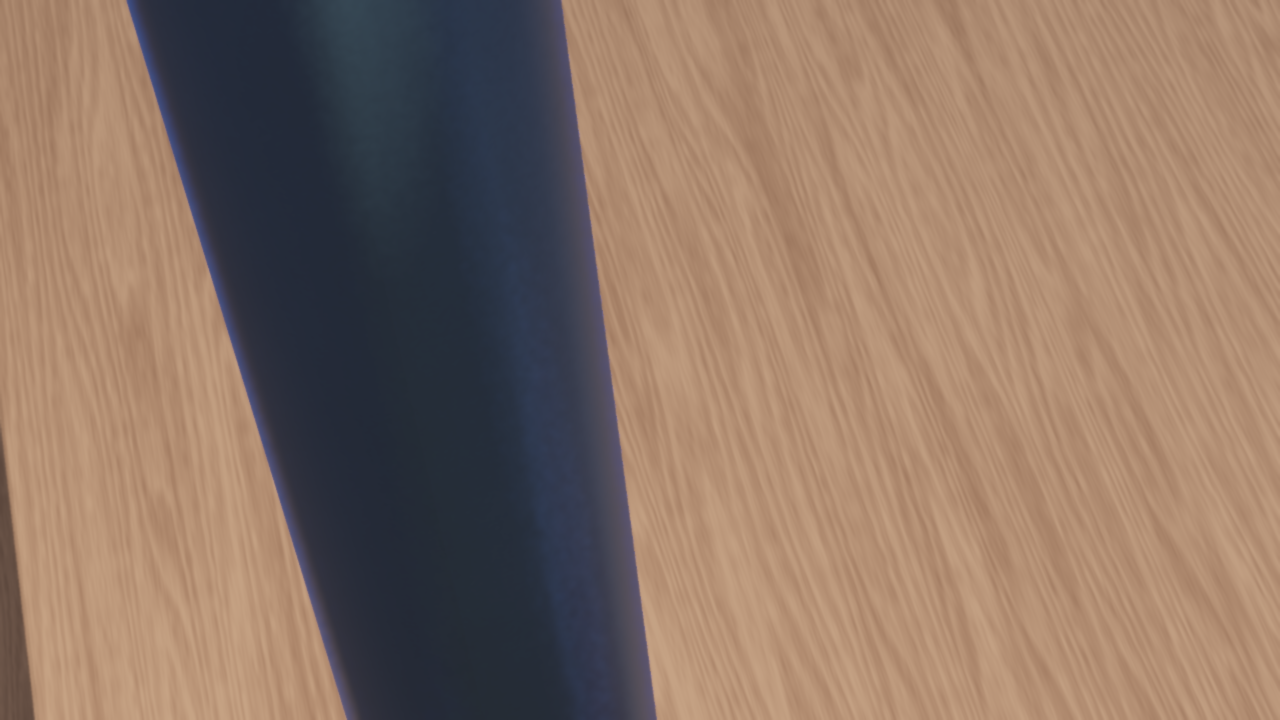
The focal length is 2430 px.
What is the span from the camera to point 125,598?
82.9 cm

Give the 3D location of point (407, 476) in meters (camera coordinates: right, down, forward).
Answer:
(-0.029, 0.015, 0.306)

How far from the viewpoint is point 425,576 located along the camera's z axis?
322 millimetres

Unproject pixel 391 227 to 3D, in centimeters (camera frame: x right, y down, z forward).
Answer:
(-2.8, -1.5, 27.3)

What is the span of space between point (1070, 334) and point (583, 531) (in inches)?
21.13

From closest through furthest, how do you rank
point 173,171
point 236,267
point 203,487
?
point 236,267 → point 203,487 → point 173,171

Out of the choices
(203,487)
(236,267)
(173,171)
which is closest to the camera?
(236,267)

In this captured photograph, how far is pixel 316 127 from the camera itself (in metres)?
0.261

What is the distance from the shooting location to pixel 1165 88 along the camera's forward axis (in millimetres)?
900

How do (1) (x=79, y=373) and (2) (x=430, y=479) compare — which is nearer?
(2) (x=430, y=479)

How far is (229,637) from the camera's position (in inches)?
32.07

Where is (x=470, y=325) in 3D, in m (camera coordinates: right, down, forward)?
(-0.020, -0.004, 0.288)

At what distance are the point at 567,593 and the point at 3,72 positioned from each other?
0.707 metres

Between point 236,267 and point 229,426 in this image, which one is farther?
point 229,426

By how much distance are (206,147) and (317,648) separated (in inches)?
21.77

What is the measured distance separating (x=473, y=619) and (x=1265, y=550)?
0.508 meters

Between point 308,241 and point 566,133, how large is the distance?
3.4cm

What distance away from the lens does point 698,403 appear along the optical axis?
845mm

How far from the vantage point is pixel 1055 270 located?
2.817ft

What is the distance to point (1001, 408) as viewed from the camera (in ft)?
2.717

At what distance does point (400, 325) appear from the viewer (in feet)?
0.934

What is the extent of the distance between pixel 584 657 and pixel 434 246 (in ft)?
0.300

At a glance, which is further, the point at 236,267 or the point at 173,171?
the point at 173,171
